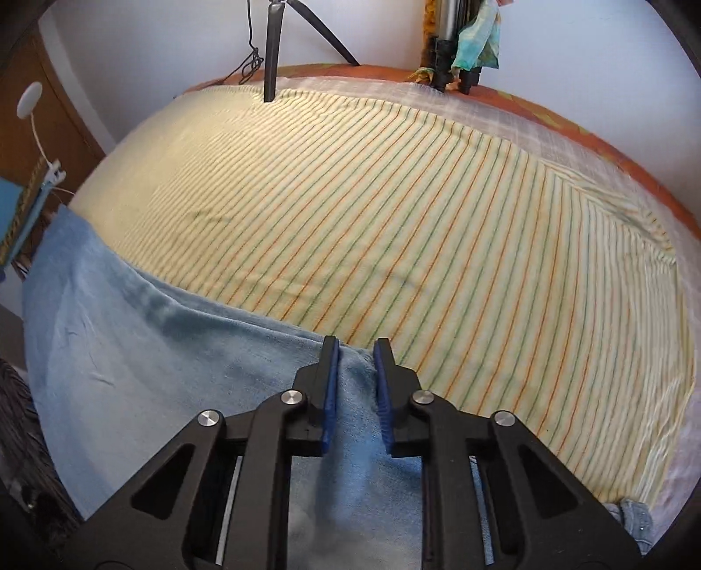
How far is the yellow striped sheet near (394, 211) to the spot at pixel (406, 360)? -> 9.2 centimetres.
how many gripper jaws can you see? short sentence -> There are two gripper jaws in view.
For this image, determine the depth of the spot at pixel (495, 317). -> 12.8 centimetres.
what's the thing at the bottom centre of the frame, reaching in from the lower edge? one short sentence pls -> It's a black two-jaw gripper.
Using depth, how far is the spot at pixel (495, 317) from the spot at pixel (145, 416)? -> 21.0 centimetres.
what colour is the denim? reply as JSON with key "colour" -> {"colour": "blue"}
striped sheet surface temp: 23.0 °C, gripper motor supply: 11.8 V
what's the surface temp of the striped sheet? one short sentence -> The striped sheet's surface temp is 23.0 °C.
